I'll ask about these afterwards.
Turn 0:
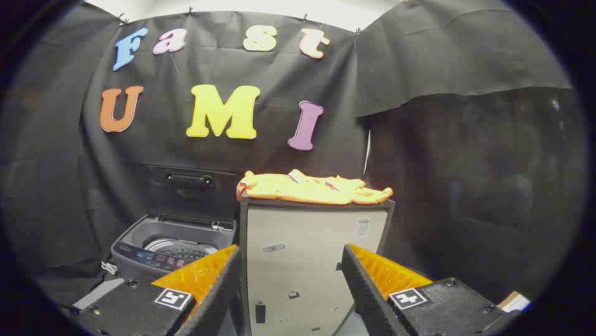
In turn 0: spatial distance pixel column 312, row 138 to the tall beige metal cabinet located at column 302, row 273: 0.79 metres.
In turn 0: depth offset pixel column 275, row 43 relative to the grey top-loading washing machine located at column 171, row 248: 0.37 metres.
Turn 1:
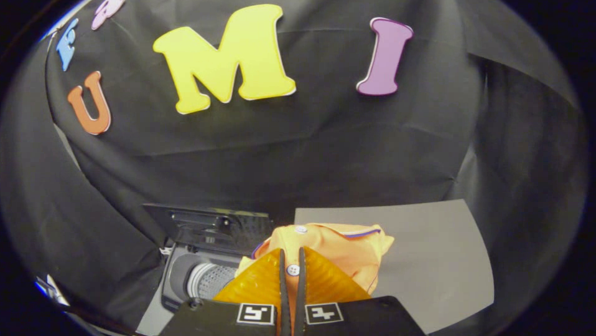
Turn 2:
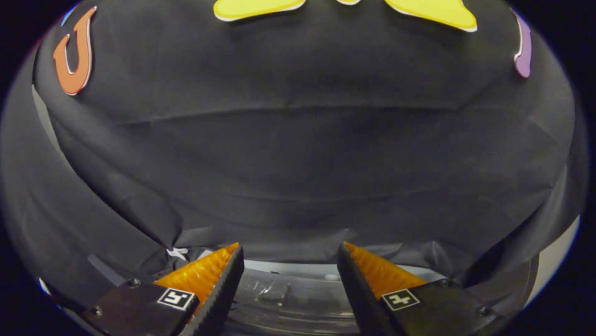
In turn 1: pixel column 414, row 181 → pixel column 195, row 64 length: 0.88 metres.
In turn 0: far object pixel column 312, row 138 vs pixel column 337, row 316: Pixel column 312, row 138.
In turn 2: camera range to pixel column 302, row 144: 0.37 metres.
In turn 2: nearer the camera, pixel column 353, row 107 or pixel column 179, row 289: Pixel column 179, row 289.
